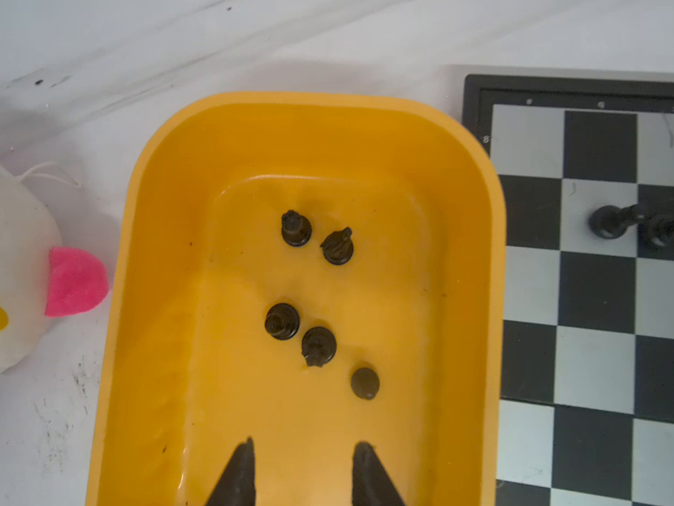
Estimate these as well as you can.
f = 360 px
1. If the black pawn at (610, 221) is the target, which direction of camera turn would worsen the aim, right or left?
left
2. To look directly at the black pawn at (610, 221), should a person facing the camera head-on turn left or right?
left
